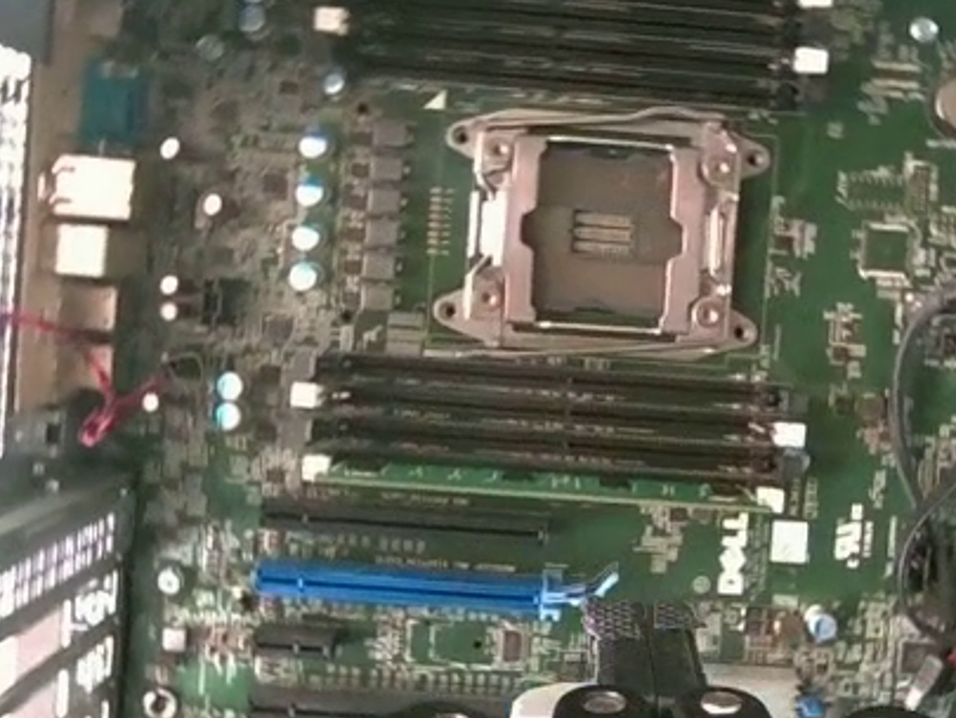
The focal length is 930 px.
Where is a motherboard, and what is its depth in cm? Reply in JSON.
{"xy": [544, 242], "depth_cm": 29.6}
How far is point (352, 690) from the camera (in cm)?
29.8
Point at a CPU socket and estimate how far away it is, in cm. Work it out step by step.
Position in the image: (603, 218)
Edges: (470, 223), (734, 236)
Apparent size = sqrt((734 - 470)^2 + (236 - 223)^2) = 264 px
Real size ≈ 8.4 cm
Distance = focal length * real size / apparent size = 930 * 8.4 / 264 = 29.6 cm
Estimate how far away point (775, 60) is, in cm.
29.5
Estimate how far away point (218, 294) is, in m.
0.288
